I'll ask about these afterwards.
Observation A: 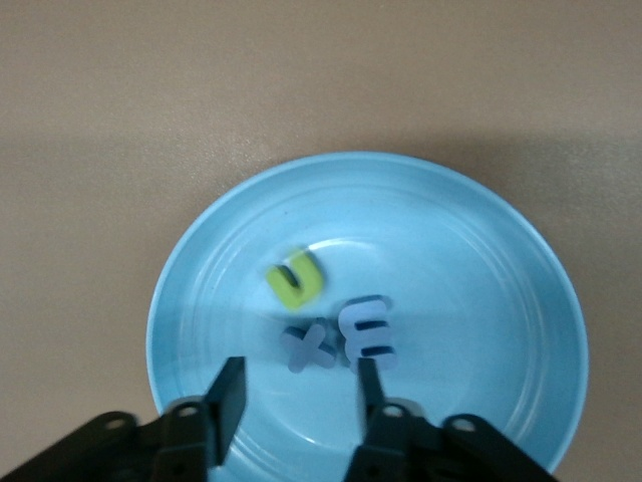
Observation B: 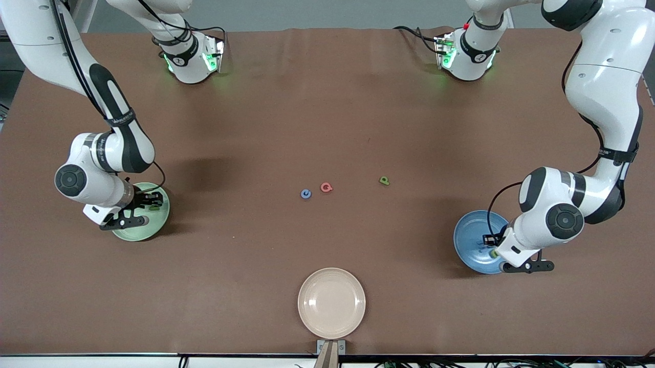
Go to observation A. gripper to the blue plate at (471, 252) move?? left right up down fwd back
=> 7.6 cm to the right, 5.8 cm up, 1.4 cm forward
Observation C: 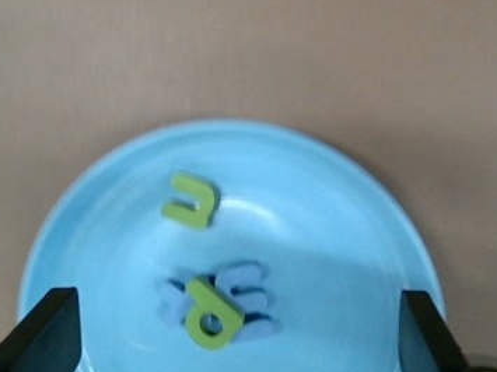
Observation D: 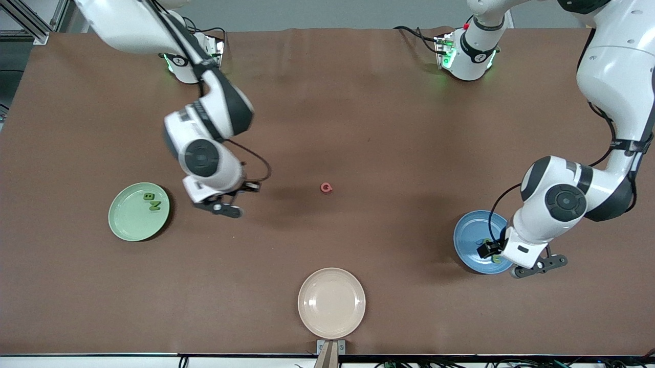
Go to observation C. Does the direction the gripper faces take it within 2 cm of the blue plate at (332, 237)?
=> no
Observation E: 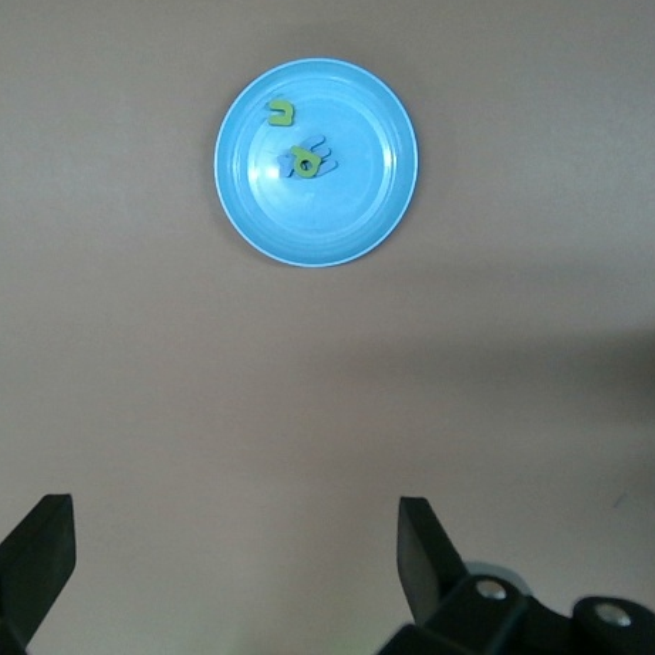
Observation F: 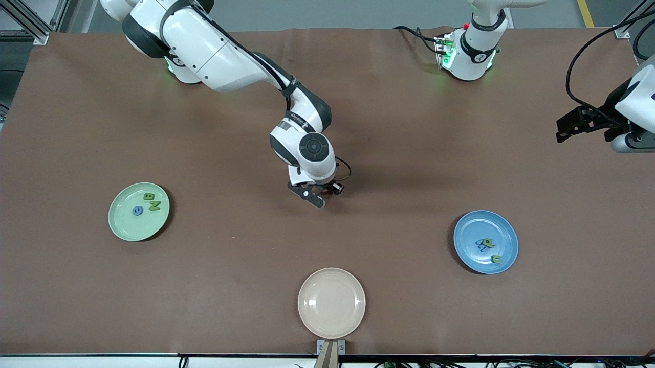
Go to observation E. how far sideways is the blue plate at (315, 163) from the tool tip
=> 5.5 cm to the right
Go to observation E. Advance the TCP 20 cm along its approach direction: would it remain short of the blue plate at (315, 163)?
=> yes
